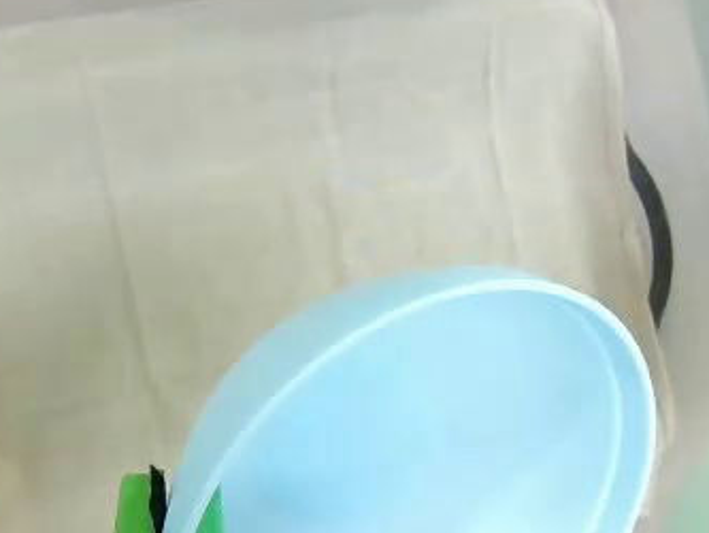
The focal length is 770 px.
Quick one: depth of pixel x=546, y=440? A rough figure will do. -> 17cm
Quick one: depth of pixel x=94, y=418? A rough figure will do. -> 35cm
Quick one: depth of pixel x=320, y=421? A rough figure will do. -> 15cm
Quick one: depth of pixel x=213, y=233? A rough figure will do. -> 37cm
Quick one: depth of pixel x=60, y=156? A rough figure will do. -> 33cm
